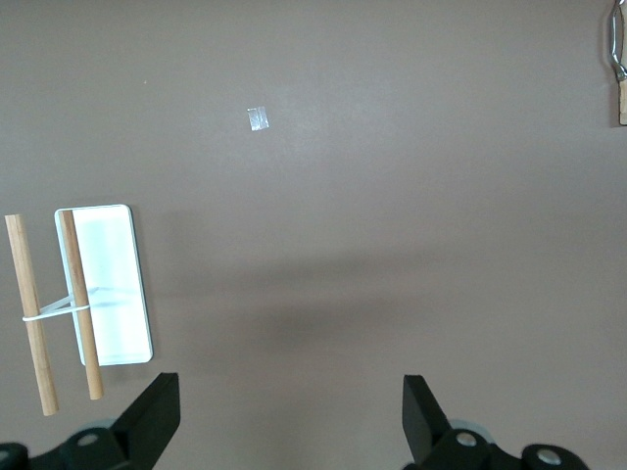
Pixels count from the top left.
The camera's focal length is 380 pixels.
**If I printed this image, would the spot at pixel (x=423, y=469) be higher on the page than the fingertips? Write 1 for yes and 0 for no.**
0

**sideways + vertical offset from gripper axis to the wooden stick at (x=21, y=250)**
left: 317 mm and up: 28 mm

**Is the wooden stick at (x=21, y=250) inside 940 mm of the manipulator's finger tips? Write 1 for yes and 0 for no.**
1

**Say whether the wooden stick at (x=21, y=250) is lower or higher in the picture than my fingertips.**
higher

